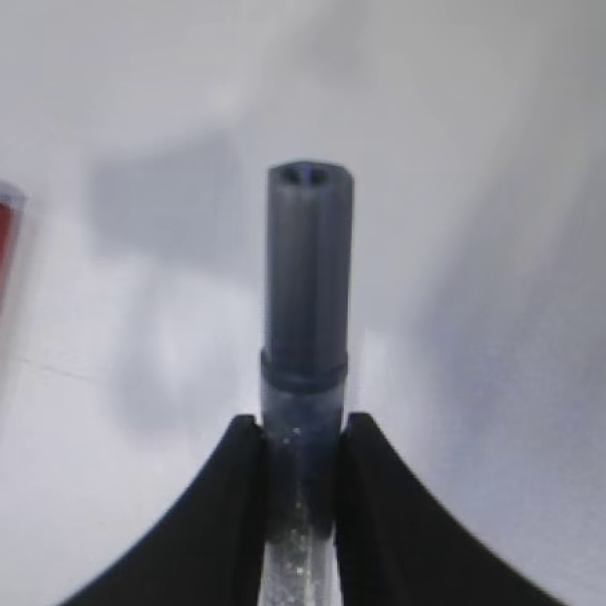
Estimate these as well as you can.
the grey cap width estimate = 0.012 meters
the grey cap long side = 0.034 meters
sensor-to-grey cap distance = 0.092 meters
